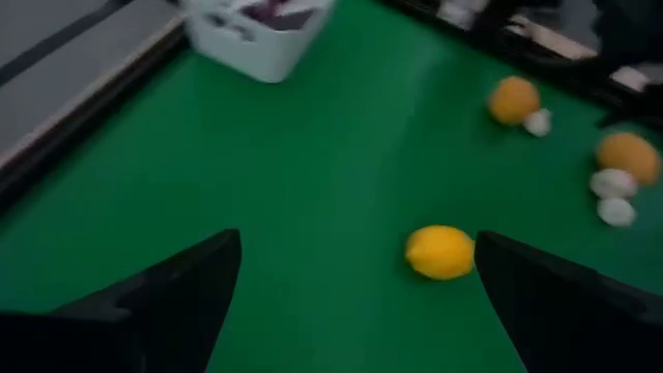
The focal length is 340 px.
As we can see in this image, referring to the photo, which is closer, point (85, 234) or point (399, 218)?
point (85, 234)

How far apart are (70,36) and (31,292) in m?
1.65

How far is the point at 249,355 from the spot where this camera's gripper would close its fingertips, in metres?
0.21

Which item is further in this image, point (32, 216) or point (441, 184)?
point (441, 184)

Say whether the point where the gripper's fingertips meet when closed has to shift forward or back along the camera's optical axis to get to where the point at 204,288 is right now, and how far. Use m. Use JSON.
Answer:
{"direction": "back", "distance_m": 0.028}

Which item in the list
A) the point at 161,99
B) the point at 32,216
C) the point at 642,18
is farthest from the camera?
the point at 161,99

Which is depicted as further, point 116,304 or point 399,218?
point 399,218

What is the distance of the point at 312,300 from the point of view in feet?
1.00

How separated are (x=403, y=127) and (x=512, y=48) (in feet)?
0.97

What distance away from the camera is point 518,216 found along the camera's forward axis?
1.342 ft

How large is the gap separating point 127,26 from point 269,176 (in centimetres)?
165.1

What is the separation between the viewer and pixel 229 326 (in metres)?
0.28

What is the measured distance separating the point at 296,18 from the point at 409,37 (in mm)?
201

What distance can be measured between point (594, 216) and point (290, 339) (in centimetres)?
42.0

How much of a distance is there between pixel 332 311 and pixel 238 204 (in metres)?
0.14

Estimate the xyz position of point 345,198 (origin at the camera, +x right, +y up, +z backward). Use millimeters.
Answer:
(12, -9, -364)

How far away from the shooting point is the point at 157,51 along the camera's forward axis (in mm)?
385

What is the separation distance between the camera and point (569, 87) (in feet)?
1.86

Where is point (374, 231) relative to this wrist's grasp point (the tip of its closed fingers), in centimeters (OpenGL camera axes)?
(3.2, -2.5, -24.3)

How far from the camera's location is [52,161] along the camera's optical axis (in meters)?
0.30

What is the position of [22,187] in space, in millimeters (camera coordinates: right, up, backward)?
(-269, 2, -286)

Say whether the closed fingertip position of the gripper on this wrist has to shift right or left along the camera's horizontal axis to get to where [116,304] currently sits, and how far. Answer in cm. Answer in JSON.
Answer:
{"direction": "left", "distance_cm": 5.0}

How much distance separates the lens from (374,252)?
1.121 ft

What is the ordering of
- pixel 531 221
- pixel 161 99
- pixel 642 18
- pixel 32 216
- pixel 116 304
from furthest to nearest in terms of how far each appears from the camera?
pixel 531 221, pixel 161 99, pixel 32 216, pixel 642 18, pixel 116 304

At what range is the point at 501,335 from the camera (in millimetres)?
330

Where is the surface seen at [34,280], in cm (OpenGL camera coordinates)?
(-23.6, -7.1, -26.2)

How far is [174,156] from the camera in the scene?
34.1 centimetres
